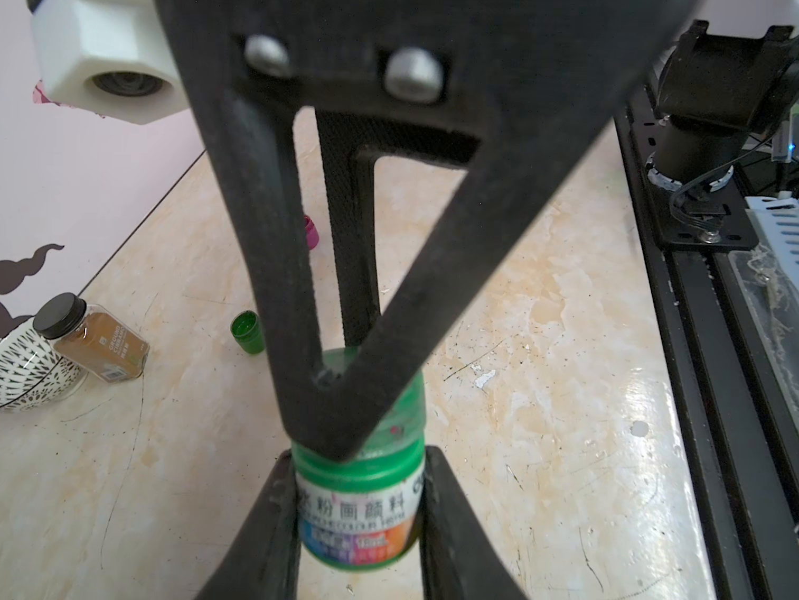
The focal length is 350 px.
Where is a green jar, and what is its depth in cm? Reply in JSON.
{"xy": [359, 499], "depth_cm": 7.4}
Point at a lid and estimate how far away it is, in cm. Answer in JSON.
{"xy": [63, 310], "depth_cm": 34.1}
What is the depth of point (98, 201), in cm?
58.4
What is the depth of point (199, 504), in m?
0.30
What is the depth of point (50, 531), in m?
0.32
